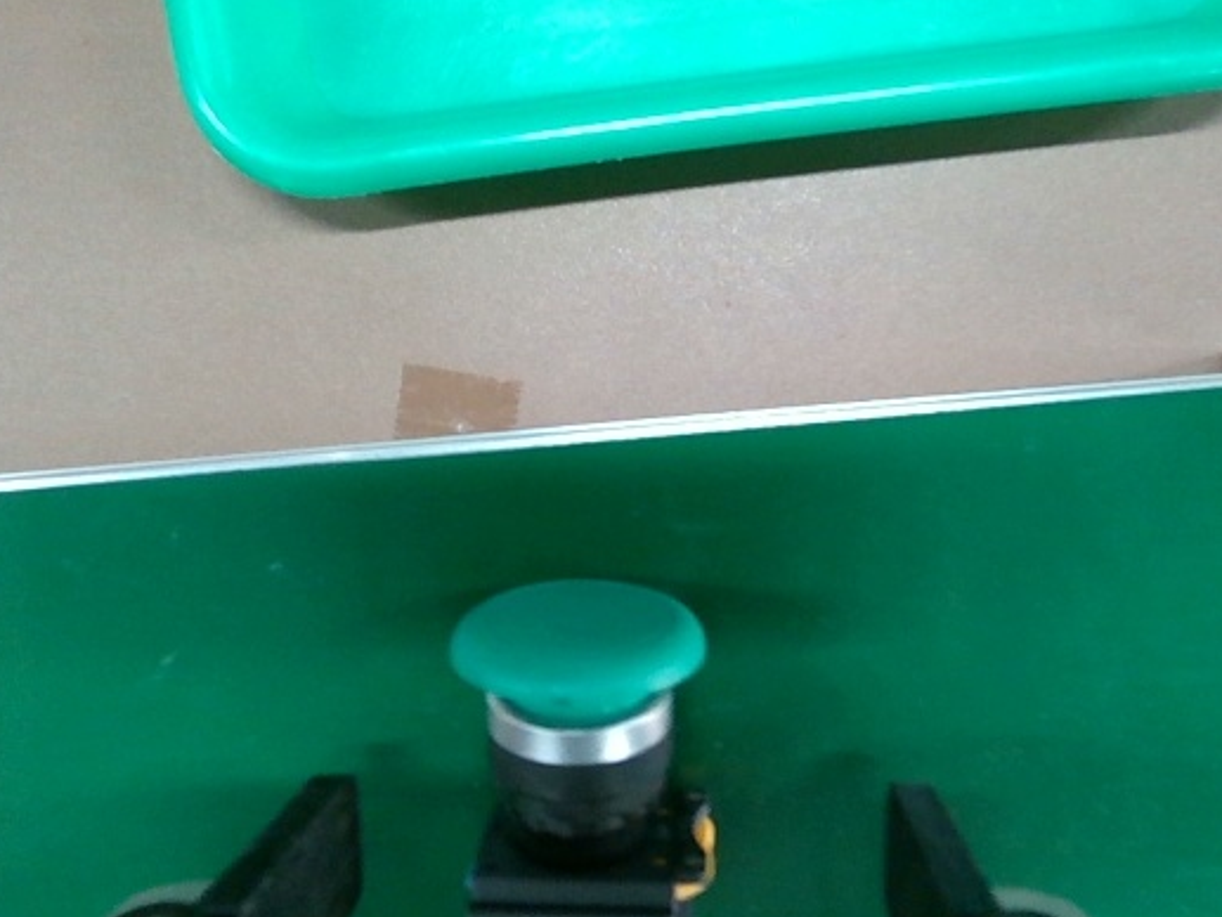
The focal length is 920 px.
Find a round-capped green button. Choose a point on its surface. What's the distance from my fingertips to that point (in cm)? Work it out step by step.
Where the fingertips would meet: at (631, 807), depth ≈ 16.4 cm
Round-capped green button: at (577, 653), depth ≈ 14.0 cm
Forward = object depth - fingertip depth = 14.0 - 16.4 = -2.4 cm
Right of the fingertips ≈ -0.7 cm
Down from the fingertips ≈ -3.2 cm
Straight-line distance = √(forward² + right² + down²) = √((-2.4)² + (-0.7)² + (-3.2)²) = 4.1 cm
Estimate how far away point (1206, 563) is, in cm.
15.7
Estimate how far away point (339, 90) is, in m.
0.215
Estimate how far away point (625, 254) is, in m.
0.221
